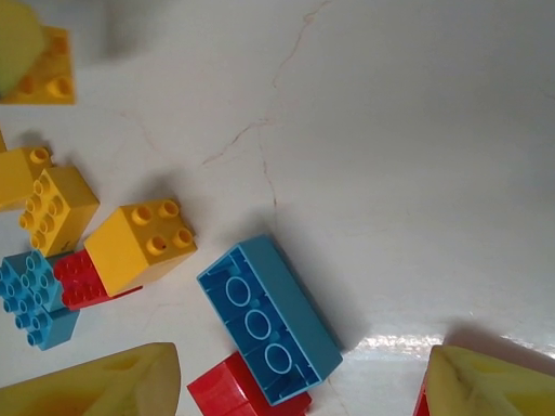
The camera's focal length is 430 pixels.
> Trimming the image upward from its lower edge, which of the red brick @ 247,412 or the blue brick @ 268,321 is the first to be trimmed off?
the red brick
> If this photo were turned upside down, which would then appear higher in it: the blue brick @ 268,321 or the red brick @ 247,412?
the red brick
